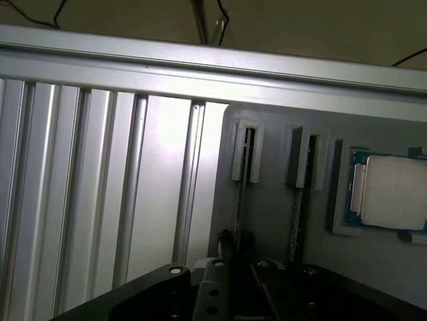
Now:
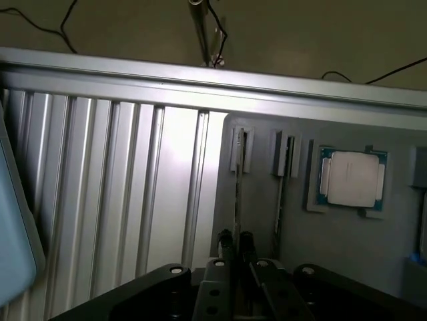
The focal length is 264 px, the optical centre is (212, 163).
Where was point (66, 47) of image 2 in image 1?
hidden
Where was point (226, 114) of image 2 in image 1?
[227, 106]
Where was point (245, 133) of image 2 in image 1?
[252, 129]
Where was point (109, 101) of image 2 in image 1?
[77, 89]
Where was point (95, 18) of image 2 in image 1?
[90, 11]
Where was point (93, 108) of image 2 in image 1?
[57, 95]
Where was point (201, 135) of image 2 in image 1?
[195, 132]
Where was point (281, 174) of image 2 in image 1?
[301, 185]
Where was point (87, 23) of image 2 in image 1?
[82, 16]
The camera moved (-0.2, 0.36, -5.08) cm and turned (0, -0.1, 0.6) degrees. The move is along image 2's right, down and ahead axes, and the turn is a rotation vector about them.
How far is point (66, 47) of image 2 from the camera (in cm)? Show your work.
Match in image 1: hidden, so can't triangulate
Depth by eye ≈ 109.6 cm
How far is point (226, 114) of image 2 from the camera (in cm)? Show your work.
Match in image 1: (227, 106)
Lens distortion: small
With the camera's turn undone = (227, 106) rotated by (0, 0.1, -0.6) degrees = (227, 106)
Shift in y = 106 − 114 = -8 px, too small to triangulate
Depth by eye ≈ 22.5 cm
